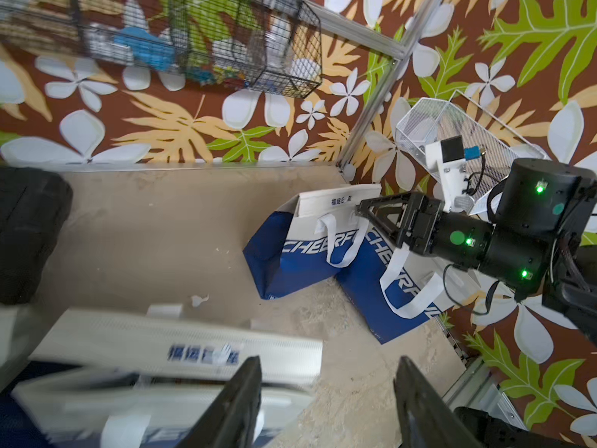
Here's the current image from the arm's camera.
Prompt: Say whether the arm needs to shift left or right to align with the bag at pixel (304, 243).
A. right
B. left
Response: B.

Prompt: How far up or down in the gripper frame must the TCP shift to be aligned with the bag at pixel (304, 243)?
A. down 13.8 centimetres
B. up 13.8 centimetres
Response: A.

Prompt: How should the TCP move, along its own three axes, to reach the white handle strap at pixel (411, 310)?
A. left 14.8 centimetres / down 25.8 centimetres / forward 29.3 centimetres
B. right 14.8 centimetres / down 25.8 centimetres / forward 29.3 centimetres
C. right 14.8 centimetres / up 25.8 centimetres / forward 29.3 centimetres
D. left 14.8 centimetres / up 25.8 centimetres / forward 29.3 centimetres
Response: B.

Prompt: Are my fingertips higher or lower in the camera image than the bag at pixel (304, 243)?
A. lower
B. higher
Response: A.

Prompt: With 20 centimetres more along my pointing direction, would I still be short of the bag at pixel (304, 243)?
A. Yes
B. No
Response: A.

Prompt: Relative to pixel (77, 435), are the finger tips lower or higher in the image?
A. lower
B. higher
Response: B.

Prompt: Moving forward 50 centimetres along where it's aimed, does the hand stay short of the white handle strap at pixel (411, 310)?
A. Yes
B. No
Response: B.

